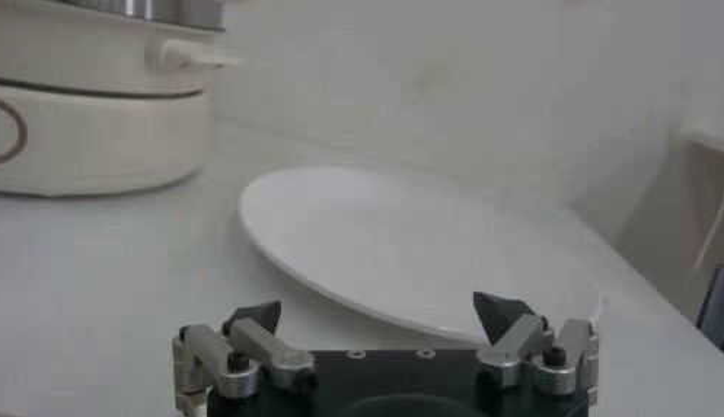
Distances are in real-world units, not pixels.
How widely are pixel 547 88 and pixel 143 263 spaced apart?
621 millimetres

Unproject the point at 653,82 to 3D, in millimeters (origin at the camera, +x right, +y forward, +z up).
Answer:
(436, 712, 189)

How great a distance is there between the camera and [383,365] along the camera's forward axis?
0.522 feet

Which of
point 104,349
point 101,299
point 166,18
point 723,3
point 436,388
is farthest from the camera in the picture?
point 723,3

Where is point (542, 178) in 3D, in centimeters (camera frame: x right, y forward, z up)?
(28.6, 76.2, 4.8)

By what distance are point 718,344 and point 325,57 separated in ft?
2.030

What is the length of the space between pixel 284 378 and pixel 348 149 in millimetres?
632

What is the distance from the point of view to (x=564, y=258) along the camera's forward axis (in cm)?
46.0

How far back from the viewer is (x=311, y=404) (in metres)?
0.139

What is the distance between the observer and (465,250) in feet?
1.519

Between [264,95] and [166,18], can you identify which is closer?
[166,18]

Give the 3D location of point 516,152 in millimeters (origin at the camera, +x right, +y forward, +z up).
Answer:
(241, 751, 88)

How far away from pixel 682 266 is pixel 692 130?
0.223 m

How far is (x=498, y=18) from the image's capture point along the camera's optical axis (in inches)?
27.30

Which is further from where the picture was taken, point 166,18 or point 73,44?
point 166,18

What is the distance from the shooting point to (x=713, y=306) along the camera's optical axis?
545 millimetres

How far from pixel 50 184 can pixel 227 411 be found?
0.314m

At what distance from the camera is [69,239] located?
0.334 metres

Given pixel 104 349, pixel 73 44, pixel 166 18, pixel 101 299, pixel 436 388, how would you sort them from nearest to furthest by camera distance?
pixel 436 388 < pixel 104 349 < pixel 101 299 < pixel 73 44 < pixel 166 18

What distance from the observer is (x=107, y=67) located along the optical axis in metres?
0.355

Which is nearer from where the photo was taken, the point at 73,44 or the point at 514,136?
the point at 73,44

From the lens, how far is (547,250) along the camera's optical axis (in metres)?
0.479

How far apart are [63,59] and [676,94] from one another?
0.788 m
